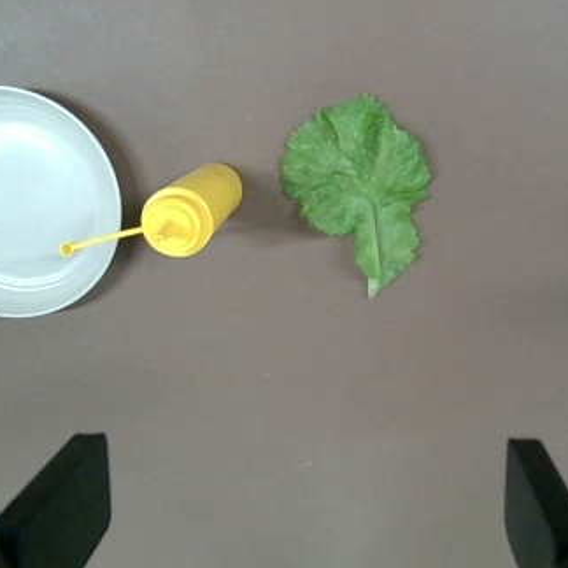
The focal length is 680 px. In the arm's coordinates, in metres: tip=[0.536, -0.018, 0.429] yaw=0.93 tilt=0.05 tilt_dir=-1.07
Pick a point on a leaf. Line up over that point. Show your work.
Leaf: pixel (358, 179)
Where the gripper would land: (349, 202)
Offset right in the picture: about 0.007 m
Offset up in the picture: about 0.019 m
Picture right, in the arm's axes = (cos(yaw), sin(yaw)) = (cos(0.93), sin(0.93)) = (0.598, 0.802)
Picture up, in the arm's axes = (-sin(yaw), cos(yaw)) = (-0.802, 0.598)
Move = offset right * picture right + offset up * picture up = 0.007 * (0.598, 0.802) + 0.019 * (-0.802, 0.598) = (-0.011, 0.017) m
Target = tip + move = (0.536, -0.018) + (-0.011, 0.017) = (0.525, -0.001) m
Length of the move = sqrt((-0.011)^2 + 0.017^2) = 0.02025 m
Lined up before moving (within 0.02 m)? 0.02025 >= 0.02, so no
